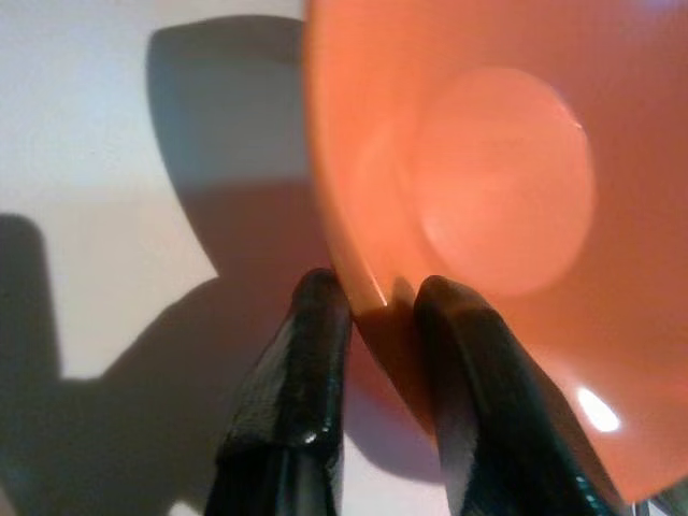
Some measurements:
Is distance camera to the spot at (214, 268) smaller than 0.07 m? no
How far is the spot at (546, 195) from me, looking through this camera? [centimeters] 16
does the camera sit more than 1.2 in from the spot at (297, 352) yes
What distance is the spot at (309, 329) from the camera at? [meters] 0.07
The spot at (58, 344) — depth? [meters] 0.09
